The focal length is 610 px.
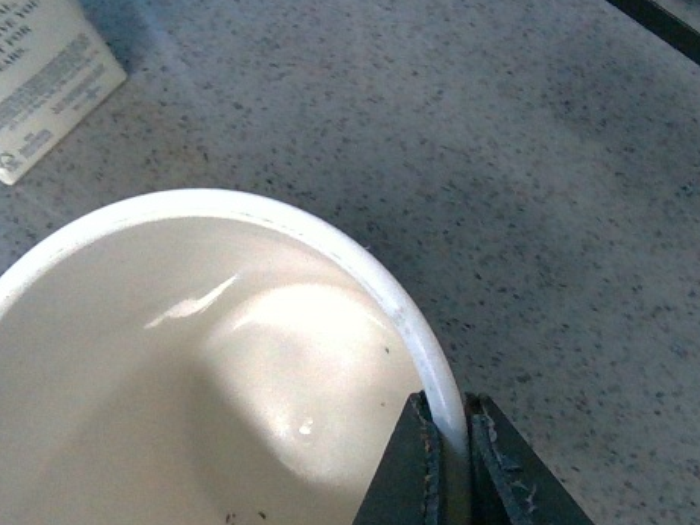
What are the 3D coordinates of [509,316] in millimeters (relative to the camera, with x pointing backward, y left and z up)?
(-229, -61, -21)

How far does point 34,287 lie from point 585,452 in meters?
0.186

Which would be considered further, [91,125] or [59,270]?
[91,125]

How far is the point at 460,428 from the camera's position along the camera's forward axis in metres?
0.089

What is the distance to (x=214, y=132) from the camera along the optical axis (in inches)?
10.41

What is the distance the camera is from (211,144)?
26.3 cm

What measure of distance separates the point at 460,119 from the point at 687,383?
0.136 metres

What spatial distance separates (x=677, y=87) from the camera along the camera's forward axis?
0.249 meters

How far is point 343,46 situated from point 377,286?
20.4 centimetres

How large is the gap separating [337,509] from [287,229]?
0.092m

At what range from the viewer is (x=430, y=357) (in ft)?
0.296

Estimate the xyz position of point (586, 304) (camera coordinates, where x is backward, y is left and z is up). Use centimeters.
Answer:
(-22.7, -9.1, -1.6)

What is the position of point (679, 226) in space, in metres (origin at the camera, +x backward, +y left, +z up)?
(-0.232, -0.130, 0.014)

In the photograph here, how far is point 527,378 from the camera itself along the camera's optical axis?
0.221 meters

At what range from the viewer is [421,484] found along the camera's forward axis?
0.074 m

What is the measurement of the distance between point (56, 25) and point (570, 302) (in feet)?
0.720

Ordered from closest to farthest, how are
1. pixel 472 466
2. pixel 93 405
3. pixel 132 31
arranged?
pixel 472 466
pixel 93 405
pixel 132 31

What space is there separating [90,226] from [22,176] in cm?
19.7

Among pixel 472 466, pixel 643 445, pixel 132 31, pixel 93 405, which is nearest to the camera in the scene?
pixel 472 466

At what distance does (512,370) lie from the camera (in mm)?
223

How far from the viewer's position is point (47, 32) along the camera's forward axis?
0.228 m

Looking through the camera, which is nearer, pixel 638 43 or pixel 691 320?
pixel 691 320

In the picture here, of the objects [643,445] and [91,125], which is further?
[91,125]
